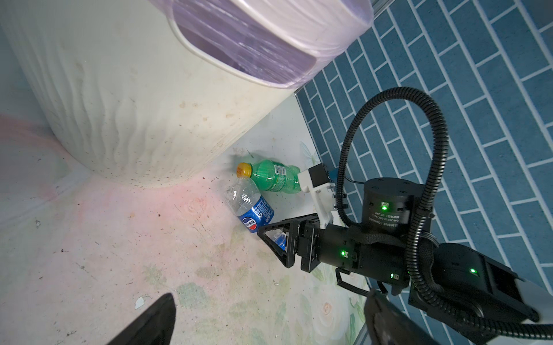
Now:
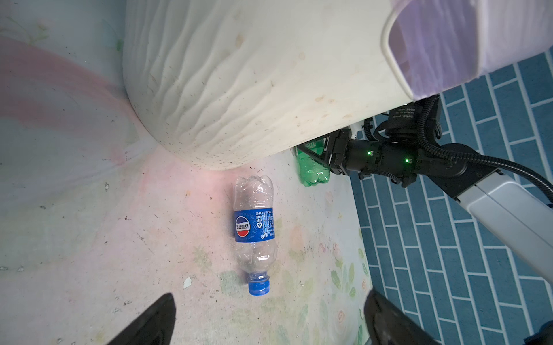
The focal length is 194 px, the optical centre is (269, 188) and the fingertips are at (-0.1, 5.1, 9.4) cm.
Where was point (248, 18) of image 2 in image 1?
[70, 46]
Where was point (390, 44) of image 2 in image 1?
[195, 45]
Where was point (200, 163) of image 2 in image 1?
[139, 183]
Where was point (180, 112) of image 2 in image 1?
[87, 140]
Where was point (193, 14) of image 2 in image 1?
[36, 50]
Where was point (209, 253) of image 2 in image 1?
[163, 269]
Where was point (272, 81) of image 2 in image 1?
[130, 98]
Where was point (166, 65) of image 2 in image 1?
[52, 100]
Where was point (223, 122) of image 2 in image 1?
[124, 142]
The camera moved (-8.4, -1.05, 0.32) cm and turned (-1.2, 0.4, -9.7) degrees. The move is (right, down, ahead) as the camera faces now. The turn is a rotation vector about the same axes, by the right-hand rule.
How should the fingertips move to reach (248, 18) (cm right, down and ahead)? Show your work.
Match in image 1: (70, 46)
Lens distortion: small
With the camera's turn undone = (70, 46) rotated by (1.2, -0.4, 9.7) degrees = (92, 6)
Disparity in x = 92 − 248 = -156 px
Pixels from centre = 92 − 269 = -177 px
Depth = (focal length × move right − pixels from centre × move ahead) / disparity = (194 × (-8.4) − (-177) × 0.32) / (-156) = (-1629.6 − (-56.64)) / (-156) = -1572.96 / (-156) = 10.1 cm
Right of the camera ≈ -1.1 cm
Down from the camera ≈ -8.3 cm
Offset = (right, down, depth) − fingertips = (-1.1, -8.3, 10.1) − (-0.1, 5.1, 9.4) = (-1.0, -13.4, 0.7) cm
Would the fingertips close on that exact spot? no
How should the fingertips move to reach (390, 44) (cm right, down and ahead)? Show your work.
Match in image 1: (195, 45)
Lens distortion: small
With the camera's turn undone = (195, 45) rotated by (1.2, -0.4, 9.7) degrees = (218, 27)
Disparity in x = 218 − 390 = -172 px
Pixels from centre = 218 − 269 = -51 px
Depth = (focal length × move right − pixels from centre × move ahead) / disparity = (194 × (-8.4) − (-51) × 0.32) / (-172) = (-1629.6 − (-16.32)) / (-172) = -1613.28 / (-172) = 9.4 cm
Right of the camera ≈ 5.9 cm
Down from the camera ≈ -6.5 cm
Offset = (right, down, depth) − fingertips = (5.9, -6.5, 9.4) − (-0.1, 5.1, 9.4) = (6.0, -11.6, 0.0) cm
Would the fingertips close on that exact spot? no
